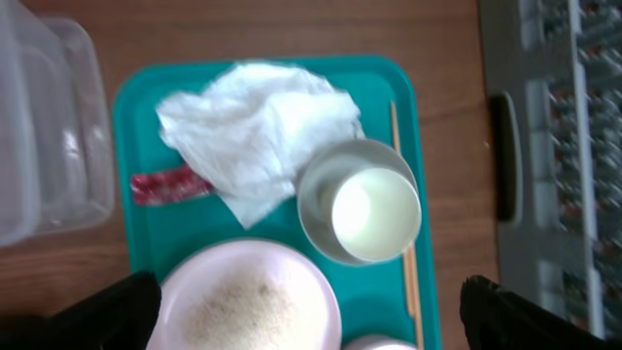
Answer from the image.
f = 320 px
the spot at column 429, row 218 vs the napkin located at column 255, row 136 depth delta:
5.0 centimeters
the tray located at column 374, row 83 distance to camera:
34.6 centimeters
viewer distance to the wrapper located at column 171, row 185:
29.6 centimeters
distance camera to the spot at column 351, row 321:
34.5 centimeters
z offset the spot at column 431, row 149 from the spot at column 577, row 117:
8.2 centimeters
